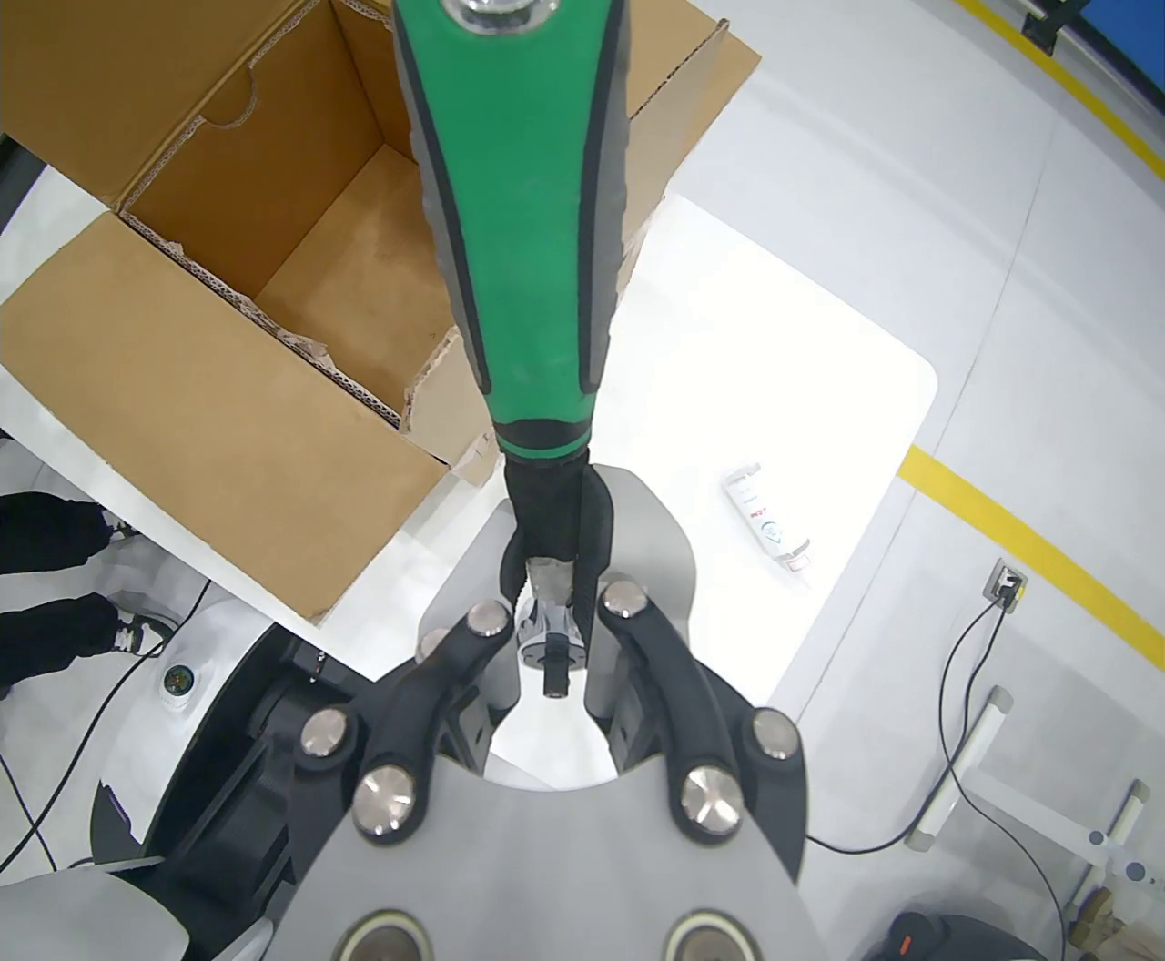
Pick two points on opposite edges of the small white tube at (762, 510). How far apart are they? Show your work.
Real span ≈ 12.2 cm
Endpoints: (736, 469), (801, 569)
Span in pixels = sqrt((801 - 736)^2 + (569 - 469)^2) = 119 px
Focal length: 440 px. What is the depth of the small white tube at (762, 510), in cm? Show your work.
Depth = focal length * real span / span in pixels = 440 * 12.2 / 119 = 45.1 cm
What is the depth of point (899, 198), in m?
1.220
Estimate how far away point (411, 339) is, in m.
0.436
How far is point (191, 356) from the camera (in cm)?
26.6
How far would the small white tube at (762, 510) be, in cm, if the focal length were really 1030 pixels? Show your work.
Depth = focal length * real span / span in pixels = 1030 * 12.2 / 119 = 105.6 cm
